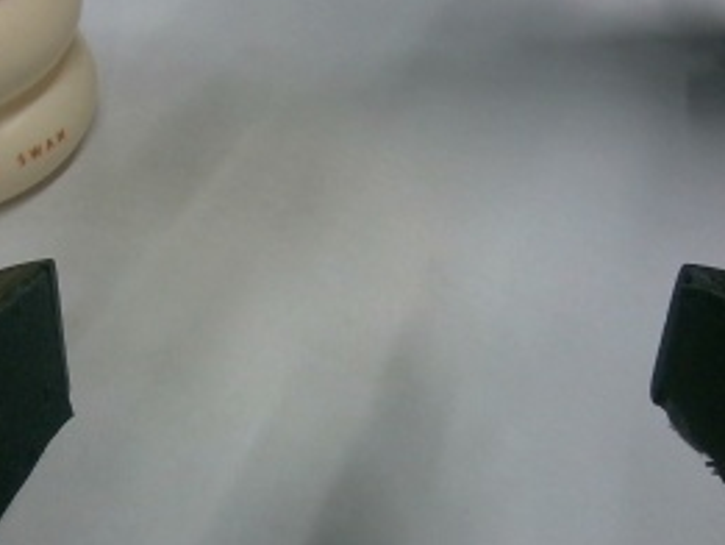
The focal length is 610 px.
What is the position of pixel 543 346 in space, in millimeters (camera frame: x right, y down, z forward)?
(55, 23, 193)

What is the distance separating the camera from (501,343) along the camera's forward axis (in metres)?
0.190

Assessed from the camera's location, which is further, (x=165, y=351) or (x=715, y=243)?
(x=715, y=243)

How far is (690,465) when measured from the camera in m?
0.181

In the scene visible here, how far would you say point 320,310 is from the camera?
18.2cm

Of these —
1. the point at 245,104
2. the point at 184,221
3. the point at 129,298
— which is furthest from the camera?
the point at 245,104

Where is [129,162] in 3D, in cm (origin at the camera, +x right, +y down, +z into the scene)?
(-7.9, -3.7, 19.7)

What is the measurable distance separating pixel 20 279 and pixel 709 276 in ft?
0.300

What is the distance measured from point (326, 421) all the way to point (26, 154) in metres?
0.112

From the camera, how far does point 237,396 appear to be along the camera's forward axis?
16.0 centimetres

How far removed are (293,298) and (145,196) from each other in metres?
0.060

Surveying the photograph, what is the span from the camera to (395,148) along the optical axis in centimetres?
23.1

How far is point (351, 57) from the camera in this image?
0.849ft

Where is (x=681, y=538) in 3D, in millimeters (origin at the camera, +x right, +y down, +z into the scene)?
(83, 70, 167)

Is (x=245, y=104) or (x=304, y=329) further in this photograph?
(x=245, y=104)

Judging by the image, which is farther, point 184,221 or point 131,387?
point 184,221

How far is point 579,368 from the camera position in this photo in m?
0.191

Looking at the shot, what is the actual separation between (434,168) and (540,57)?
0.103m

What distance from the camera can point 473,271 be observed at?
20.4cm

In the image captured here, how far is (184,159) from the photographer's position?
204 mm

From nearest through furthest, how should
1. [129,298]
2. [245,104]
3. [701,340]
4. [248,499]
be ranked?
1. [701,340]
2. [248,499]
3. [129,298]
4. [245,104]

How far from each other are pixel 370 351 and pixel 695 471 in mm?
97

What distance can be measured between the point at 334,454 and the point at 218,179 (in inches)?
3.93
